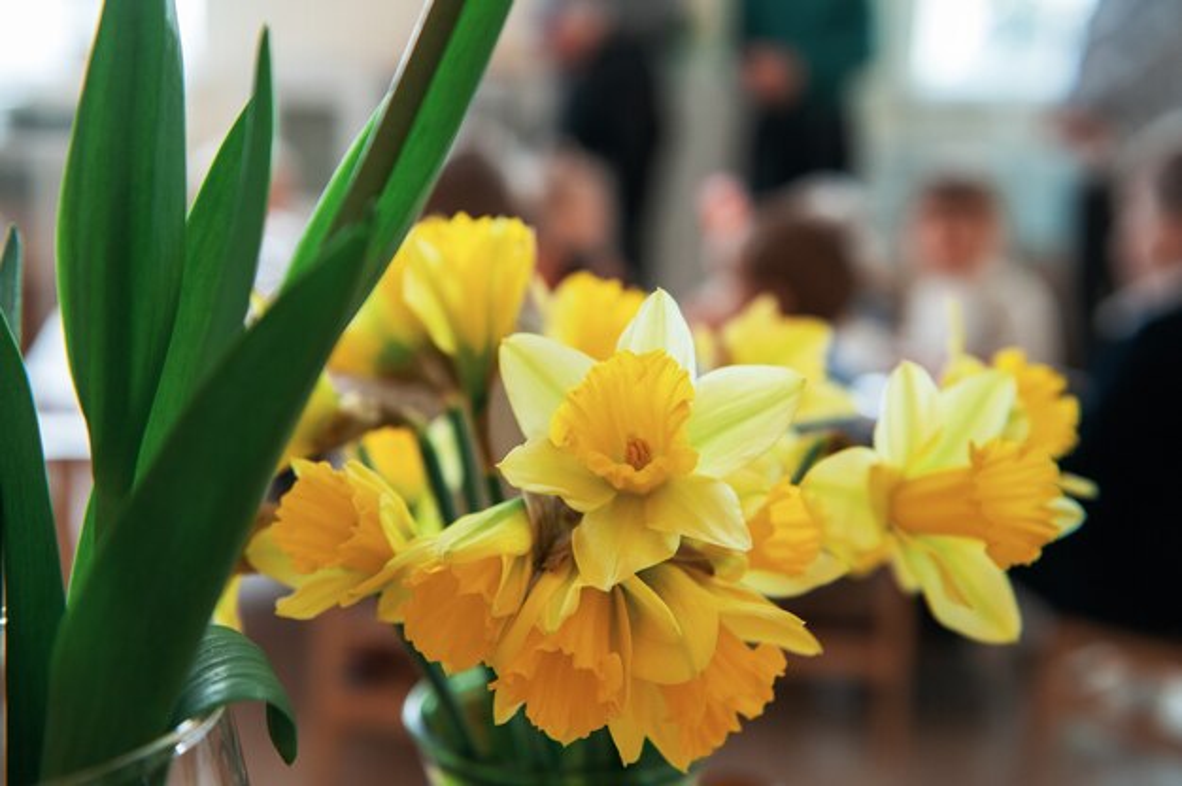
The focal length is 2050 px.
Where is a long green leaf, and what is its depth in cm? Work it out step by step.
Position in the image: (187, 528)
Endpoints: (55, 773), (354, 229)
Size in pixels = sqrt((354 - 55)^2 + (773 - 229)^2) = 621 px
Physical size ≈ 16.0 cm
Depth = focal length * physical size / size in pixels = 2050 * 16.0 / 621 = 52.8 cm
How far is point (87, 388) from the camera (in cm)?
59.3
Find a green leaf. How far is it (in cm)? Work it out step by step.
Position in the image: (219, 254)
Endpoints: (144, 465), (265, 31)
Size in pixels = sqrt((265 - 144)^2 + (465 - 31)^2) = 451 px
Physical size ≈ 13.2 cm
Depth = focal length * physical size / size in pixels = 2050 * 13.2 / 451 = 60.0 cm
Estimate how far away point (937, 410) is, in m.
0.669
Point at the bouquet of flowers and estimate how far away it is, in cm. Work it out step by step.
Position in the image: (644, 503)
Endpoints: (276, 514), (1075, 503)
Size in pixels = sqrt((1075 - 276)^2 + (514 - 503)^2) = 799 px
Physical size ≈ 23.6 cm
Depth = focal length * physical size / size in pixels = 2050 * 23.6 / 799 = 60.6 cm
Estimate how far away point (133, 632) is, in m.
0.540
